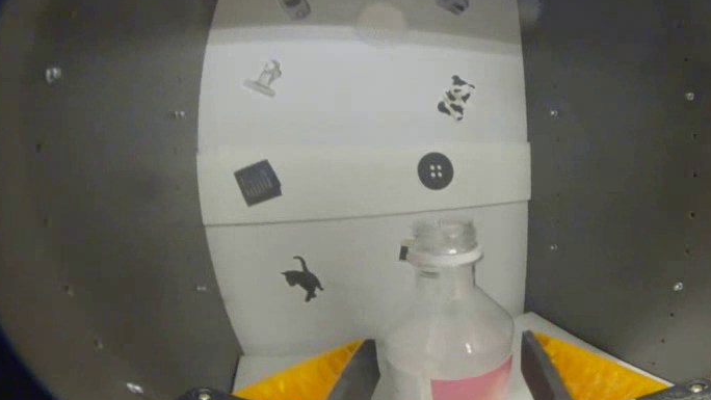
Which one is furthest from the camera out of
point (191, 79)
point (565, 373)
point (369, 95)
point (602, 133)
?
point (369, 95)

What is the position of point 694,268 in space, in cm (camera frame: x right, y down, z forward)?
(24.2, 6.9, 14.4)

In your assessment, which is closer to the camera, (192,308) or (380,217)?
(192,308)

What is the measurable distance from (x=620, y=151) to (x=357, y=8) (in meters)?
0.324

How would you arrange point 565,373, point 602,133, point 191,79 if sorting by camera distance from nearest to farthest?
point 565,373, point 602,133, point 191,79

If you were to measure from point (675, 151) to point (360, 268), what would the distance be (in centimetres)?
32.4

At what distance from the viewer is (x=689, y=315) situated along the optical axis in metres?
0.143

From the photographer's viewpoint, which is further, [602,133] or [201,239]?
[201,239]

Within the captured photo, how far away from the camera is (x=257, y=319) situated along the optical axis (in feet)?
1.128

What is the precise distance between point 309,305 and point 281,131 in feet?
0.686

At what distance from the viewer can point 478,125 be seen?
349mm

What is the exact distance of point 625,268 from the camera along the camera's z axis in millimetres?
221

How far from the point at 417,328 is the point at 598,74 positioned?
0.965ft

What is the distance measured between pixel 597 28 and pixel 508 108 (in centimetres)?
15.8

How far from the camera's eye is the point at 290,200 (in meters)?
0.331

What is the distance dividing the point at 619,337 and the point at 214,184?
437 mm

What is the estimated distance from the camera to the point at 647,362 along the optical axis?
181mm

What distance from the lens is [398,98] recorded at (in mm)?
335

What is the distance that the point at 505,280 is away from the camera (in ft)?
1.250

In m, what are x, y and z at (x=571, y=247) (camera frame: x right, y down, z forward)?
(0.226, 0.064, 0.298)

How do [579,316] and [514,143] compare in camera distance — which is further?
[514,143]

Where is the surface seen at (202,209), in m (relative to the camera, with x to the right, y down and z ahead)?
(-0.160, 0.014, 0.317)

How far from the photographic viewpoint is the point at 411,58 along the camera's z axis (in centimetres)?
33.2
